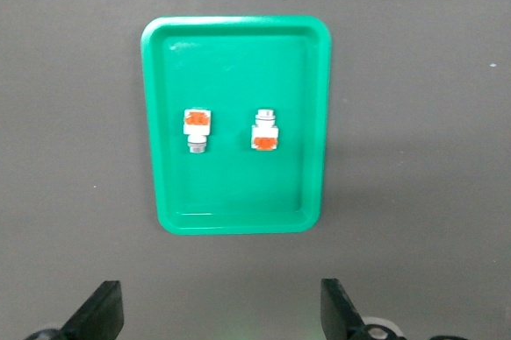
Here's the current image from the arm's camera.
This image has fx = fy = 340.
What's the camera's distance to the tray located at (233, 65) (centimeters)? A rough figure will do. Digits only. 51
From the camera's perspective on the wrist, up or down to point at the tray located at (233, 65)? up
